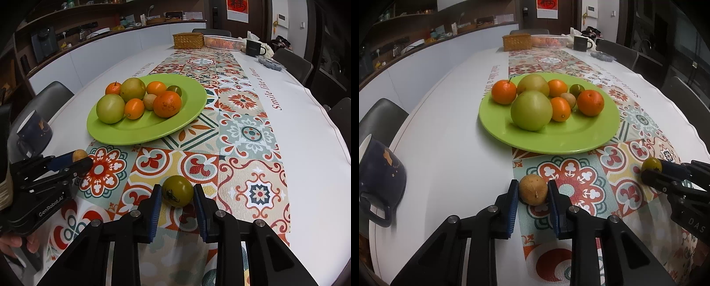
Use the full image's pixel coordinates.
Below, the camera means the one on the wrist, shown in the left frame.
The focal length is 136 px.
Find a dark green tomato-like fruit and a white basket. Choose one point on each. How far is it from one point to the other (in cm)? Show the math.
Dark green tomato-like fruit: at (178, 191), depth: about 10.7 cm
White basket: at (221, 43), depth: about 55.5 cm
Gap in the image plane: about 69.1 cm
Depth gap = 55.5 - 10.7 = 44.8 cm
Distance = sqrt(gap in the image plane^2 + depth gap^2) = sqrt(69.1^2 + 44.8^2) = 82.4 cm
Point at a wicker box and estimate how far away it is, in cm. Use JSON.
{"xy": [188, 41], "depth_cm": 56.3}
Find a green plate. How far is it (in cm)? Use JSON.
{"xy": [136, 134], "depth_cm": 16.9}
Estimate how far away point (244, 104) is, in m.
0.22
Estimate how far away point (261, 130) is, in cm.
17.9
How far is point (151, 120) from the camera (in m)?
0.20
